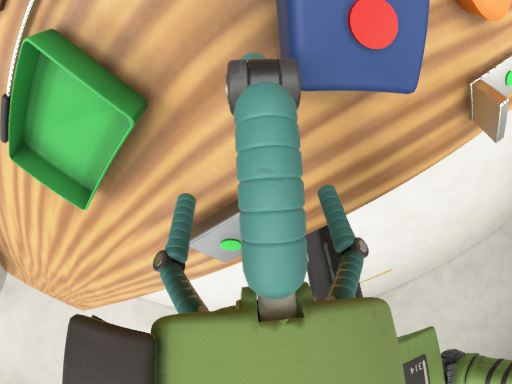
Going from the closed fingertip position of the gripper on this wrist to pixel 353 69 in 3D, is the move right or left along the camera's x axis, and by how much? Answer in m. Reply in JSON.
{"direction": "right", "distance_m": 0.054}

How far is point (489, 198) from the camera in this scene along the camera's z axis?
67.58 inches

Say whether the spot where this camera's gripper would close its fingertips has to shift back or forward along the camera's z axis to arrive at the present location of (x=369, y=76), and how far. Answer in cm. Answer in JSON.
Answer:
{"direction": "back", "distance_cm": 3.0}

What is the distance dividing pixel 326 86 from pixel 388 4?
62 millimetres

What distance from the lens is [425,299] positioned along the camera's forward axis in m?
3.394

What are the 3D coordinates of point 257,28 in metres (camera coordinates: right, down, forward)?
(0.001, -0.114, 0.121)

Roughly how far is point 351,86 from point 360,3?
1.95 inches

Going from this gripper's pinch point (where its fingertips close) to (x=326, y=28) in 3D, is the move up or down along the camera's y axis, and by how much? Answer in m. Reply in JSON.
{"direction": "up", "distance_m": 0.063}

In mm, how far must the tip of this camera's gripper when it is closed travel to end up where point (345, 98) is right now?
104

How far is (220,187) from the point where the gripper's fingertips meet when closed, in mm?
114

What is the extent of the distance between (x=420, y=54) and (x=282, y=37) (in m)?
0.087

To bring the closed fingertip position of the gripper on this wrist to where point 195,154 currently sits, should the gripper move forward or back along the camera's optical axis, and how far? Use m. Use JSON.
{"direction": "forward", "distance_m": 0.071}

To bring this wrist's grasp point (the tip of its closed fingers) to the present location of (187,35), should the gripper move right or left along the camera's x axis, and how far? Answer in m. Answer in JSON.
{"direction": "left", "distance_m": 0.049}

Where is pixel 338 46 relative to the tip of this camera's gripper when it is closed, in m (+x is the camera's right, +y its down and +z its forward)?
(0.043, -0.057, -0.041)

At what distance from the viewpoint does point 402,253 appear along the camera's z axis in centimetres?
246.7

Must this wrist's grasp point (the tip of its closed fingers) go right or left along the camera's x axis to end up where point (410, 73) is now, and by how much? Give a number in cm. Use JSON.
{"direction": "right", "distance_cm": 9.5}

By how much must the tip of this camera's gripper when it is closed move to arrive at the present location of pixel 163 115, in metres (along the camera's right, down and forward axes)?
(-0.080, -0.048, 0.037)

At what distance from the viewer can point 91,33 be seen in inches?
3.97

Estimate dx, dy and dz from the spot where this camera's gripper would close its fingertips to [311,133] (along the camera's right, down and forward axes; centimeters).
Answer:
(5.1, -3.5, 6.0)

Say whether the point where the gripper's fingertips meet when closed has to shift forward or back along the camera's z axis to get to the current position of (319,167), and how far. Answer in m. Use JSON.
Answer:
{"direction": "forward", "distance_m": 0.091}
